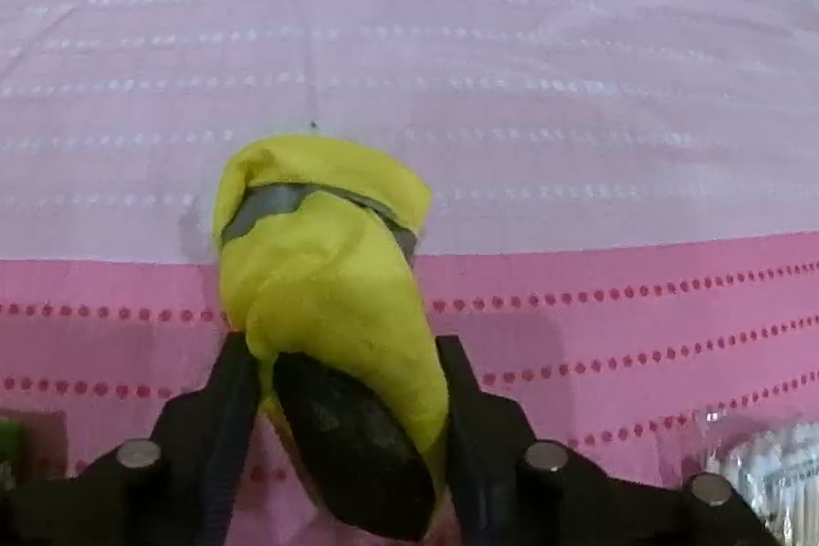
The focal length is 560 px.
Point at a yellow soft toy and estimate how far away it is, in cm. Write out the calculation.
Location: (317, 221)
Edges: (248, 345), (430, 330)
Size in the image = √((430 - 248)² + (345 - 330)²) = 183 px
True size ≈ 3.6 cm
Distance from the camera = focal length × true size / size in the image = 560 × 3.6 / 183 = 11.0 cm
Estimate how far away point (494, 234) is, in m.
0.149
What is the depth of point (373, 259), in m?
0.107
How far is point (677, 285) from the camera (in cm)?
14.6
